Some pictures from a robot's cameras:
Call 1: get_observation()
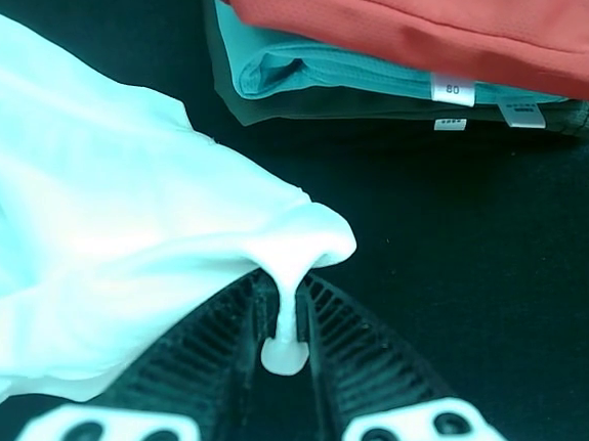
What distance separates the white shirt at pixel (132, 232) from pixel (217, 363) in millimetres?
About 76 millimeters apart.
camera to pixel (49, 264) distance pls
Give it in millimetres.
It's 154 millimeters away.
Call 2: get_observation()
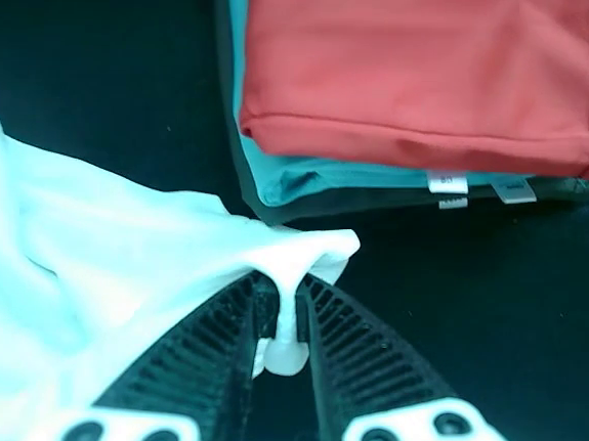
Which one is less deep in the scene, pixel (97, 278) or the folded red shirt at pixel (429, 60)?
The folded red shirt at pixel (429, 60) is closest.
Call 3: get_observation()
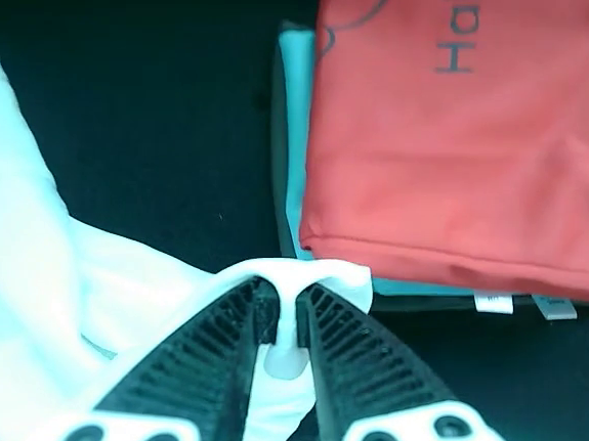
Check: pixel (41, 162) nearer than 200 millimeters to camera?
nope
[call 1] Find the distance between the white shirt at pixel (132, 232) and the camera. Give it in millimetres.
The white shirt at pixel (132, 232) sits about 156 millimeters away.
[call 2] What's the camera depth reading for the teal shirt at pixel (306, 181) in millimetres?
The camera is 190 millimeters from the teal shirt at pixel (306, 181).
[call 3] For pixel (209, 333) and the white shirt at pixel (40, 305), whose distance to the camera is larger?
The white shirt at pixel (40, 305) is further.
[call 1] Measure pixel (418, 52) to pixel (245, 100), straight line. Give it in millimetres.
It's about 62 millimeters.
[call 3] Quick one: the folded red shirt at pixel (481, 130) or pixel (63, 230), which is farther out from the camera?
Pixel (63, 230).
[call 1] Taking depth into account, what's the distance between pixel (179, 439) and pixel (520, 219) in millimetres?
Around 182 millimeters, point to point.
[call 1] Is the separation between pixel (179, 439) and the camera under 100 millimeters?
yep
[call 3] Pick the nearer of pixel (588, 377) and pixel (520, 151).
Pixel (520, 151) is closer to the camera.
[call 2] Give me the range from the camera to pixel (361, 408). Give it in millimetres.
It's about 83 millimeters away.
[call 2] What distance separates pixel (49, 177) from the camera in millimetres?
216 millimeters or so.
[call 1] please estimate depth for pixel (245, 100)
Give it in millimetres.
Roughly 167 millimeters.
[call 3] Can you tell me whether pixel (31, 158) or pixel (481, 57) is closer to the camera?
Should be pixel (481, 57).
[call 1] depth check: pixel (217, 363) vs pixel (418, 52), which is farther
pixel (418, 52)
